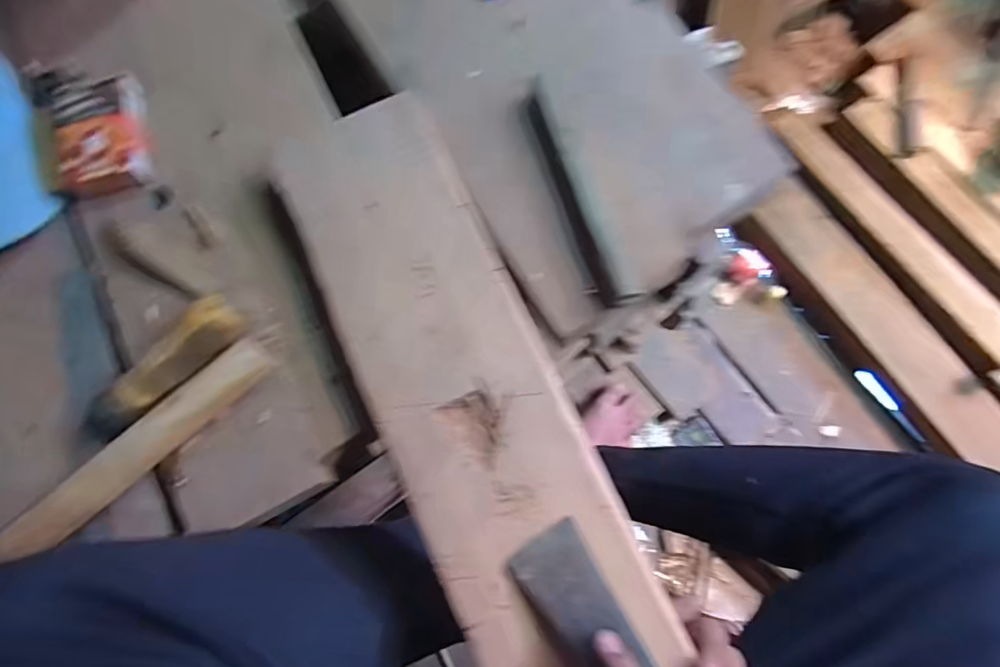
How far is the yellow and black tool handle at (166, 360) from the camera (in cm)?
34.3
